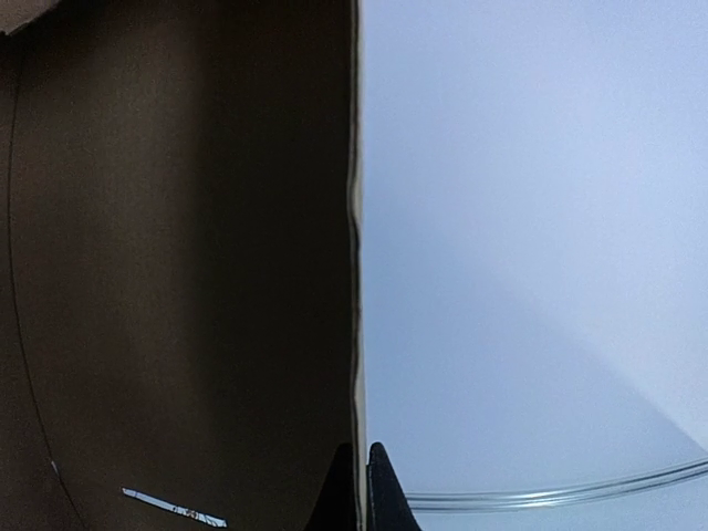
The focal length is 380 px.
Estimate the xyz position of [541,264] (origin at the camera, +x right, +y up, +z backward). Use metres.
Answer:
(0.284, -0.002, -0.531)

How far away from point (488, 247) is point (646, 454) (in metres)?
0.587

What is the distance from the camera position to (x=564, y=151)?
48.9 cm

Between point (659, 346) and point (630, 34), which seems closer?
point (630, 34)

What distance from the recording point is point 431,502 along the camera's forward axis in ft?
0.206

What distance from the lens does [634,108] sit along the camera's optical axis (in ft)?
1.470

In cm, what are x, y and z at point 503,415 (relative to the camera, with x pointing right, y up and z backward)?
(26.0, -26.7, -59.3)

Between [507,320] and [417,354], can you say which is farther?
[417,354]

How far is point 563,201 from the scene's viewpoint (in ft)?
1.658

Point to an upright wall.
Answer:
[177, 243]

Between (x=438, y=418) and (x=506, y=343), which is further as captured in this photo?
(x=438, y=418)

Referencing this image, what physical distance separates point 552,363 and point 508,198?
28.5 cm

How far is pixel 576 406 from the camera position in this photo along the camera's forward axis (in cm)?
56.4

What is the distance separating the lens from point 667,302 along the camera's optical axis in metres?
0.495

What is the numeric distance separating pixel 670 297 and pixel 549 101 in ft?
1.294

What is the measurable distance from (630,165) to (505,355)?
14.59 inches

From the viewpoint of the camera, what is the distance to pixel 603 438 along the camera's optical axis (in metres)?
0.566

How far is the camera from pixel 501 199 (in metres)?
0.524
